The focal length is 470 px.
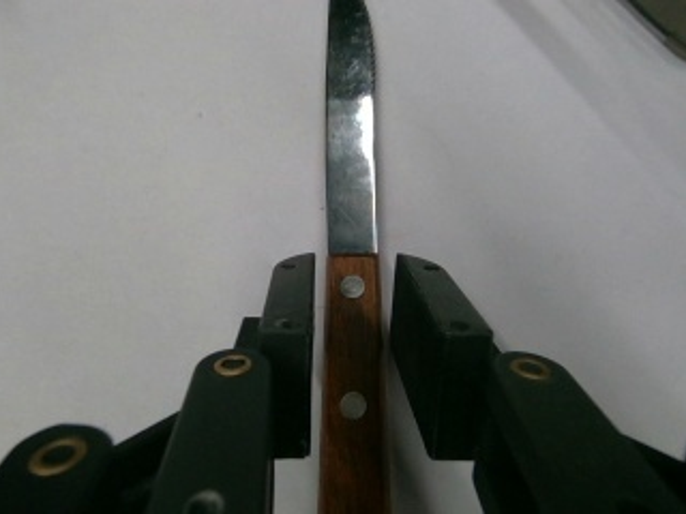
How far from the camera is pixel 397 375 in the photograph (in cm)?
9.7

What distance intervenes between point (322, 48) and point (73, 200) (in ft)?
0.297

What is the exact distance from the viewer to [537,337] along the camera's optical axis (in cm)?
11.6

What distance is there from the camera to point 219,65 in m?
0.148

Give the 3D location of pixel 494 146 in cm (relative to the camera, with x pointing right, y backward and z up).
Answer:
(4.2, -13.5, 3.1)

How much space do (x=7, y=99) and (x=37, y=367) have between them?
3.67 inches

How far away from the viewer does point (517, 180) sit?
5.15 inches

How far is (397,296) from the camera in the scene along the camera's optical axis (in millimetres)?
96

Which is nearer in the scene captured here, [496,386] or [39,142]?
[496,386]

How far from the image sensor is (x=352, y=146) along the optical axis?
5.07 inches

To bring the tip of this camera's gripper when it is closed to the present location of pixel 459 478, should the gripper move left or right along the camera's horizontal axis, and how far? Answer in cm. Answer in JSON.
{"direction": "right", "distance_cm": 2.6}

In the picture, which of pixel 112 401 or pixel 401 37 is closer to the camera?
pixel 112 401

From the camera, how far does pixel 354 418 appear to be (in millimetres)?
88

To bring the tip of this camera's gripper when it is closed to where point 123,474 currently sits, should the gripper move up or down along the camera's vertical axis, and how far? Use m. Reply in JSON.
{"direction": "down", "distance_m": 0.020}

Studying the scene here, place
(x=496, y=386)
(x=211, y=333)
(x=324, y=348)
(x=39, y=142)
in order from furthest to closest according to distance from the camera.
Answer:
(x=39, y=142)
(x=211, y=333)
(x=324, y=348)
(x=496, y=386)

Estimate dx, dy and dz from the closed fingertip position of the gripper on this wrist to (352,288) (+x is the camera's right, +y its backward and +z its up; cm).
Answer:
(0.2, 1.5, 0.2)

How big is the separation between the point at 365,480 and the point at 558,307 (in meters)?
0.066

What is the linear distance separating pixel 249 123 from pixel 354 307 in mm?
74

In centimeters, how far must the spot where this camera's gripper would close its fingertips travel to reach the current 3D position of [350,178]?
3.0

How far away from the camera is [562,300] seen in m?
0.119

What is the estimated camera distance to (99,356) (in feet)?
0.383

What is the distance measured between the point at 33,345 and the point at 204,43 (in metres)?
0.107

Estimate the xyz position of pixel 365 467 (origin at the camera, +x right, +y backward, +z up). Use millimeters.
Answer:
(4, -85, -39)

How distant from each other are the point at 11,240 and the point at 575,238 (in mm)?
157

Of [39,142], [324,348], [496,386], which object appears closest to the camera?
[496,386]

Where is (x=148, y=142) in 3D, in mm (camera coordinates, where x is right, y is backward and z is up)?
(-60, -139, 35)

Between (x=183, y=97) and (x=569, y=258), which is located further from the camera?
(x=183, y=97)
